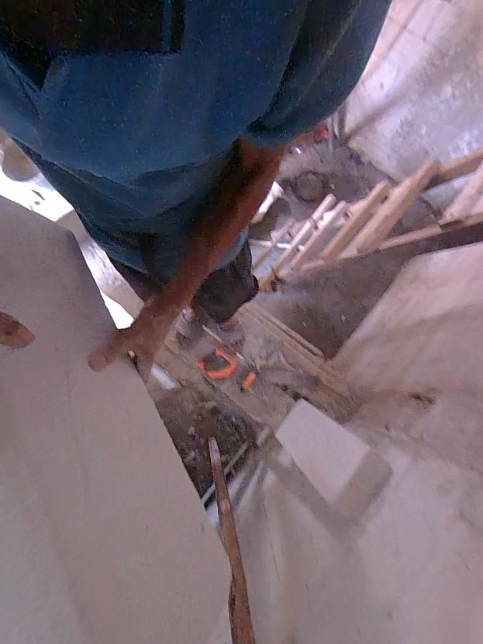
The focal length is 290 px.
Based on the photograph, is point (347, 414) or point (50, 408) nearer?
point (50, 408)

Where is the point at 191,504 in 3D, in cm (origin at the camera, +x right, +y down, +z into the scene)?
(-6.4, 23.5, 37.1)

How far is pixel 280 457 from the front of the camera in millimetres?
1741

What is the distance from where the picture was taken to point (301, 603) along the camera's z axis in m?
0.771

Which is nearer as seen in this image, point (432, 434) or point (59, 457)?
point (59, 457)

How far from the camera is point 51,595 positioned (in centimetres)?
21.4

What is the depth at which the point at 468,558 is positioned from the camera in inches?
20.28

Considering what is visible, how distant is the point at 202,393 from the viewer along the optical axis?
101.86 inches

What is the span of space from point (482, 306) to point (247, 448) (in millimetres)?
1855

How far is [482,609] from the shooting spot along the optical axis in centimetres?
45.3

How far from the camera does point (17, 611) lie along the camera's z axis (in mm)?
221

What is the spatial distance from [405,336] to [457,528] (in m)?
1.146

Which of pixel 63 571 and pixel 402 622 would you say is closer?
pixel 63 571

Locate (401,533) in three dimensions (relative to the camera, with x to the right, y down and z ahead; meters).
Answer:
(0.375, 0.495, 0.674)

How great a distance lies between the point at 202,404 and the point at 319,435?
1.652 m

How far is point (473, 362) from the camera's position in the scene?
93.2cm

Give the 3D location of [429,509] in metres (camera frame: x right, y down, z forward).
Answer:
(0.427, 0.426, 0.656)

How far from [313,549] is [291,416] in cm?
47.9

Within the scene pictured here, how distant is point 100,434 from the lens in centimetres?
31.3

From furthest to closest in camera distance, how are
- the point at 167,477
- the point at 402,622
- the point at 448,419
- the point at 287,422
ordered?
the point at 287,422, the point at 448,419, the point at 402,622, the point at 167,477

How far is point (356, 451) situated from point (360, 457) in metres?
0.025

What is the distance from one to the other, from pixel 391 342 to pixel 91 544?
1759 mm

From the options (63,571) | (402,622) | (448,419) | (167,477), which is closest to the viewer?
(63,571)
